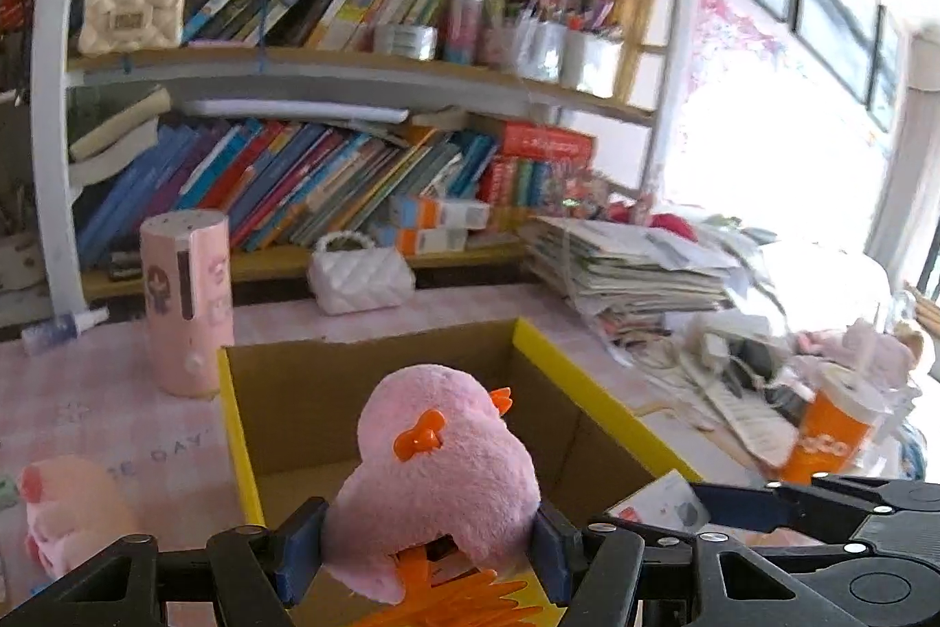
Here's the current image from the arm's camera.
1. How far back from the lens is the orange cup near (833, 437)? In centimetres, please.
38.0 cm
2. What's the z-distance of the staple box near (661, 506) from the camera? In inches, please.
7.8 in
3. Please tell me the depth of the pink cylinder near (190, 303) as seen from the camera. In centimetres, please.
40.6 cm
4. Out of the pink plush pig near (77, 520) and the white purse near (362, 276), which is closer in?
the pink plush pig
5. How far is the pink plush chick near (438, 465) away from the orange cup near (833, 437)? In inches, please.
18.4 in
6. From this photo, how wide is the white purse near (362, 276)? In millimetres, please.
131 mm
